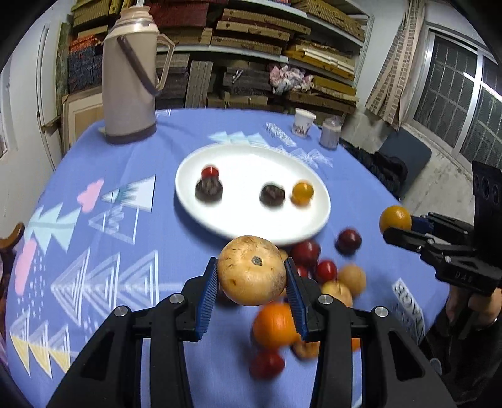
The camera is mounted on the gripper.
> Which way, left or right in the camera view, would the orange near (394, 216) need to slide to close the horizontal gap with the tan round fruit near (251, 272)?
left
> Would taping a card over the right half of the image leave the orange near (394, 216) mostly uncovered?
no
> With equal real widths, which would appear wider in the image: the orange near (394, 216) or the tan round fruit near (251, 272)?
the tan round fruit
